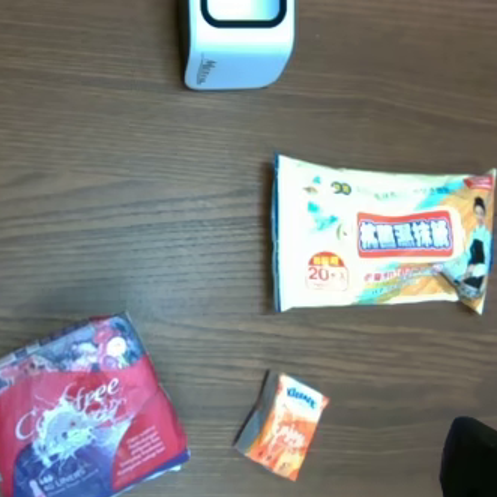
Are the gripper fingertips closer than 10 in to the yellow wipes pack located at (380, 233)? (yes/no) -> no
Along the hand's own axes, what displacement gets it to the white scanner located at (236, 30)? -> 1.8 in right, then 2.9 in up, then 14.6 in forward
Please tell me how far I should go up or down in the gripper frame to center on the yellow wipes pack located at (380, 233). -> 3.4 in down
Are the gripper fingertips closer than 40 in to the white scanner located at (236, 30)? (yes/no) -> yes
